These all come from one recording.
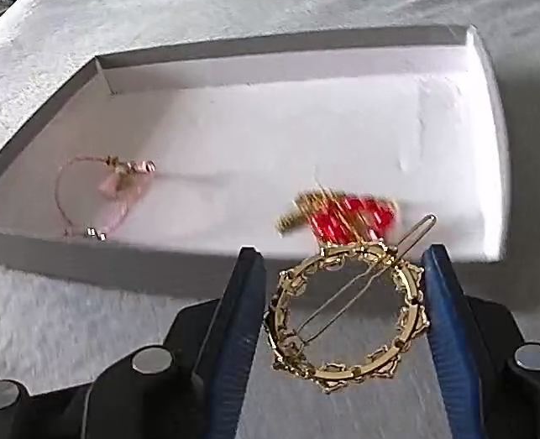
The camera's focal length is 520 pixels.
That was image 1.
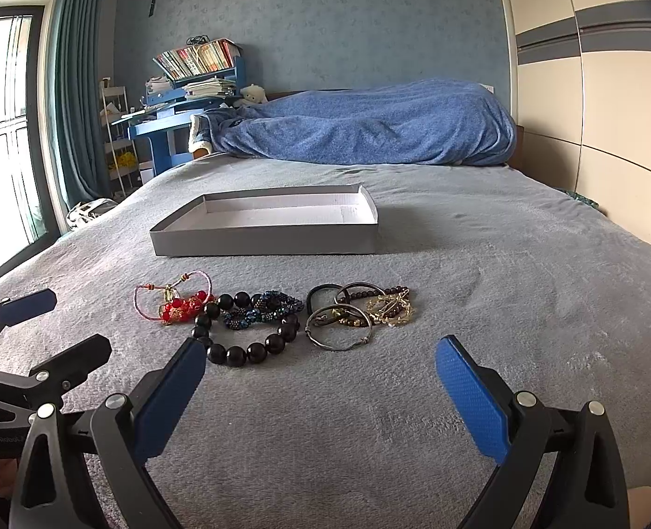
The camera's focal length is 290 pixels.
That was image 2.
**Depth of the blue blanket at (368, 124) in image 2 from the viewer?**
~105.7 centimeters.

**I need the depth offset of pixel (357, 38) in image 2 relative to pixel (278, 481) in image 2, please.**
~136.0 centimeters.

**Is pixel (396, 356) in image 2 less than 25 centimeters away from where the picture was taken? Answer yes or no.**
Yes.

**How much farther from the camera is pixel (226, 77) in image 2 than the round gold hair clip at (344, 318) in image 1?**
130.5 centimeters.

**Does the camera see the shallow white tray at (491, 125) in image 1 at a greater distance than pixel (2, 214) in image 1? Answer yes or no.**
No.

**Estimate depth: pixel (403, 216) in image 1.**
~24.5 centimeters.

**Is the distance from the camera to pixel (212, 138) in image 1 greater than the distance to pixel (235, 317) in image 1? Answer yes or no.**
Yes.

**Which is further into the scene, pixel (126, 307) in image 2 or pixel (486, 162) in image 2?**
Pixel (486, 162) in image 2.

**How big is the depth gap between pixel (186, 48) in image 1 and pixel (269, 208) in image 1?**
~9.3 centimeters.

